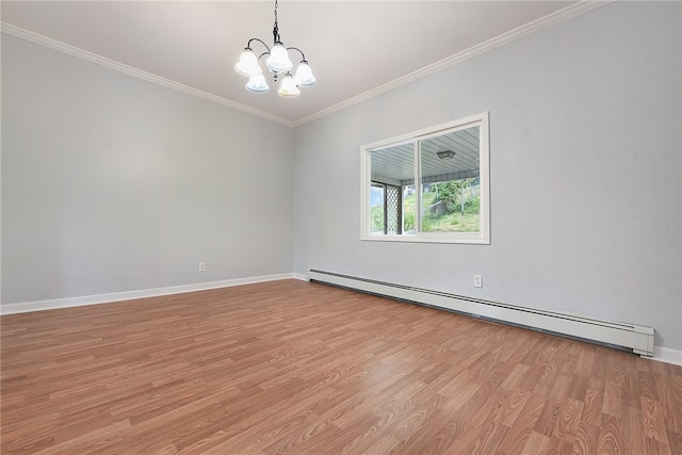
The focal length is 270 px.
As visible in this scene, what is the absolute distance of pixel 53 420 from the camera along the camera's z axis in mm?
1244

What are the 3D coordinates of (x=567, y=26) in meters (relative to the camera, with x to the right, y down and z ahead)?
(2.00, -1.78, 2.42)

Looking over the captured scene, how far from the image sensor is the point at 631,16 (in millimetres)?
2148

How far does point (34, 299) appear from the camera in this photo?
2896 mm

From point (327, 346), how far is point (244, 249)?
295 cm

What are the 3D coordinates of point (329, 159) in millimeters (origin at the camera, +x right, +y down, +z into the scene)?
(-188, -1143, 4609)

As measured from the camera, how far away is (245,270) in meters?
4.57

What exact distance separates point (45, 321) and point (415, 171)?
4.19 meters

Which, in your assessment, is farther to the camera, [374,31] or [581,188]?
[374,31]

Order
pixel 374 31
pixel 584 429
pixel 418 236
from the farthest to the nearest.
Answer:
pixel 418 236 → pixel 374 31 → pixel 584 429

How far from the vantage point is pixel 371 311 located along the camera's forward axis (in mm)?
3053

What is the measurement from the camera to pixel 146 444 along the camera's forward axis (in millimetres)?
1106

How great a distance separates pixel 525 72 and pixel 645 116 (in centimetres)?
100

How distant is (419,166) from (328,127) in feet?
6.14

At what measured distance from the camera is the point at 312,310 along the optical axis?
10.0 ft

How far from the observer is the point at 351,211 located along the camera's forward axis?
428 centimetres

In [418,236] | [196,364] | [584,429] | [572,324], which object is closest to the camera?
[584,429]

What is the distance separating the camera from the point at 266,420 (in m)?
1.27

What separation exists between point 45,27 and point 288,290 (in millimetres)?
3885

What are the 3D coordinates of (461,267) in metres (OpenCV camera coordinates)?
(1.33, 0.44, 3.01)

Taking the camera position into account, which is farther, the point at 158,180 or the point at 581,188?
the point at 158,180

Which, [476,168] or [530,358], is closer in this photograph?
[530,358]

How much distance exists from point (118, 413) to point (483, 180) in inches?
129
